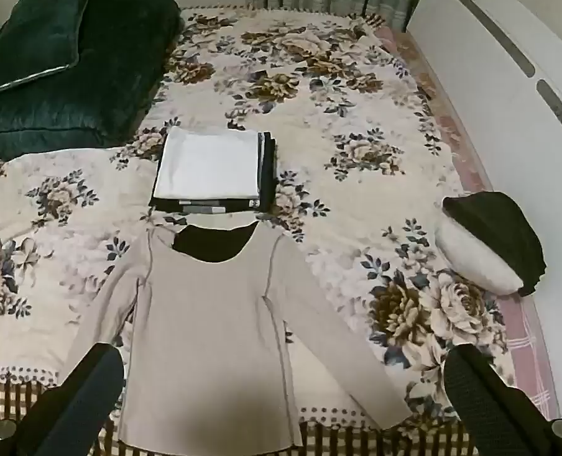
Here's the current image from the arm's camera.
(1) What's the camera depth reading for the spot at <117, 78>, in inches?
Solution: 39.0
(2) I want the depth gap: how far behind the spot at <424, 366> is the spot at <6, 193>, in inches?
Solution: 6.8
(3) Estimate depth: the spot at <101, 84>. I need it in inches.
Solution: 38.0
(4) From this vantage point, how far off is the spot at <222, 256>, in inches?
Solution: 33.1
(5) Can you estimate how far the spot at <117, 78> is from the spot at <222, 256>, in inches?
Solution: 24.9
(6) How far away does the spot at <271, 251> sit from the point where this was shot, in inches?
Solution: 33.8
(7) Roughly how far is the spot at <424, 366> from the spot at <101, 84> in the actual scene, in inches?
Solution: 43.7
